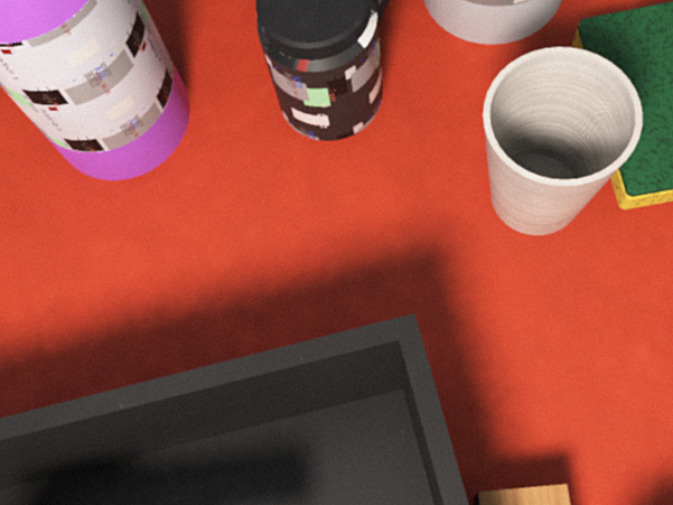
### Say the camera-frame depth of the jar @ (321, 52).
441mm

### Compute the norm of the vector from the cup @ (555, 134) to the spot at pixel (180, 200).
220mm

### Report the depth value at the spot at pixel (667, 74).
503mm

